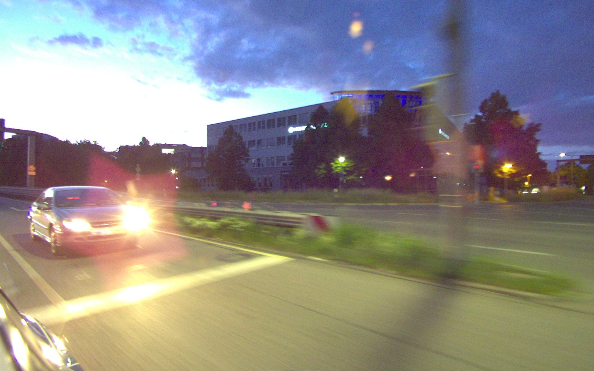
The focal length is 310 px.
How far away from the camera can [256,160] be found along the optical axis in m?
62.8

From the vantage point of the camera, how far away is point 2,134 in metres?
30.4

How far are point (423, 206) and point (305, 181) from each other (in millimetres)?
22514

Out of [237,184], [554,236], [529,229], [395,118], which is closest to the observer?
[554,236]

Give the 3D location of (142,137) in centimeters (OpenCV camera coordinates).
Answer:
(-3500, -1064, 7217)

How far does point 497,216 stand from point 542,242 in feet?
23.5

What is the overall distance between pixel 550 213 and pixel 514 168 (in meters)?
24.7

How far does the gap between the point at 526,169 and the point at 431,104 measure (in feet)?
129

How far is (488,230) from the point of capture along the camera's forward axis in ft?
33.1

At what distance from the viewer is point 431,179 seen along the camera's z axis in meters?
45.7

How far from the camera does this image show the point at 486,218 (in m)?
13.4

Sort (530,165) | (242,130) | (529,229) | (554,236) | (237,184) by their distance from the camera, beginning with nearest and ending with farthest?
(554,236) < (529,229) < (530,165) < (237,184) < (242,130)

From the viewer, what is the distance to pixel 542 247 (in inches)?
282

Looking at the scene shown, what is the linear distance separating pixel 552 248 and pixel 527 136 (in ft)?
132

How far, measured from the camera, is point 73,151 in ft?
193

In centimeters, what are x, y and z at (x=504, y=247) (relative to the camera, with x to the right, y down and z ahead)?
(494, 143, 718)

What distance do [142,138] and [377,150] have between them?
190 ft

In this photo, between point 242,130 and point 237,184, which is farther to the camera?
point 242,130

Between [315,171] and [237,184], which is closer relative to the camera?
[315,171]

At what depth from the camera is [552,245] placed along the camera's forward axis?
7.45 meters

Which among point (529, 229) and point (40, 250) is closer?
point (40, 250)

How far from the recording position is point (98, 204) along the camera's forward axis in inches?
303

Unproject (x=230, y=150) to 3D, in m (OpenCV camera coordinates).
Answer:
(-8.97, -4.77, 44.89)
